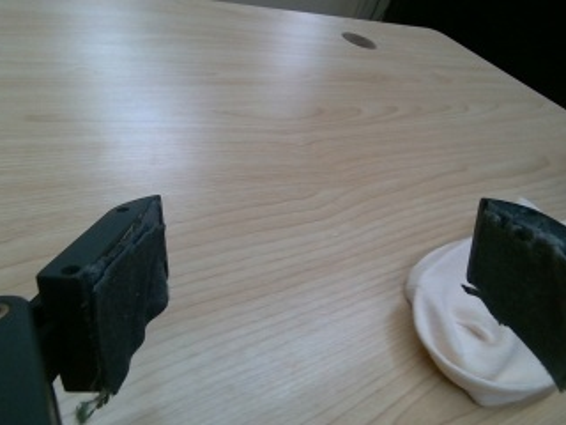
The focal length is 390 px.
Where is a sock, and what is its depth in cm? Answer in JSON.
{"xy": [453, 319], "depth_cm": 18.4}
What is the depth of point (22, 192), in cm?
18.0
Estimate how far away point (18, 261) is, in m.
0.155
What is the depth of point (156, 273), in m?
0.092
